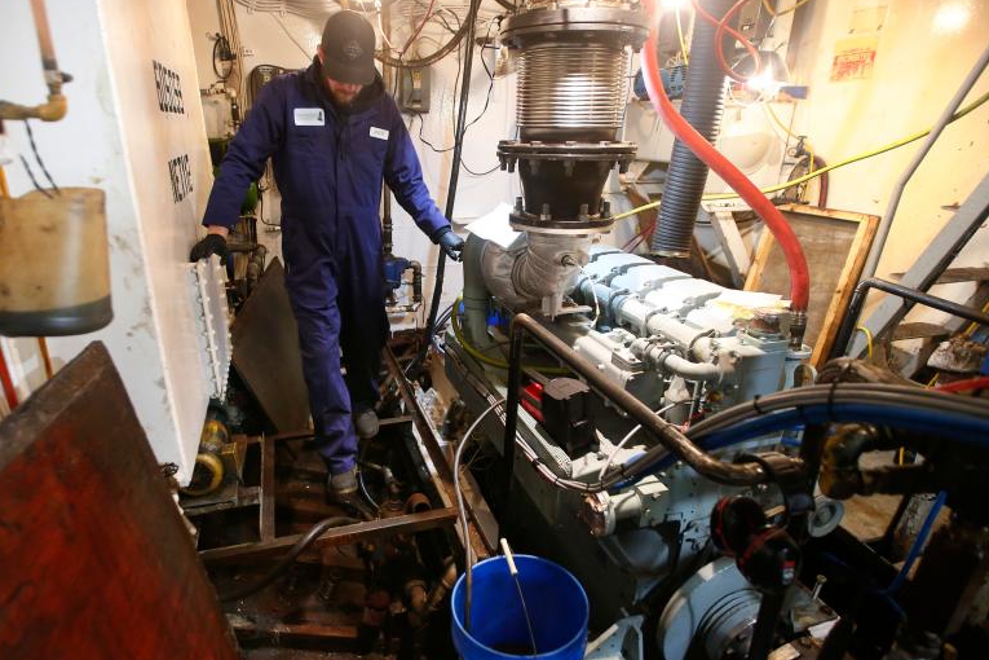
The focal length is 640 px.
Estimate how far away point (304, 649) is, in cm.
206.7
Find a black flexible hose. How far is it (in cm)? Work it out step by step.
Location: (287, 558)
Endpoints: (225, 599), (349, 517)
Size in the image = √((349 - 225)² + (599 - 517)²) = 149 px
True size ≈ 43.4 cm
Depth = focal length × true size / size in the image = 640 × 43.4 / 149 = 186.4 cm
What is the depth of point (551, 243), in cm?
201.0
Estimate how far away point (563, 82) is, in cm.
182.7
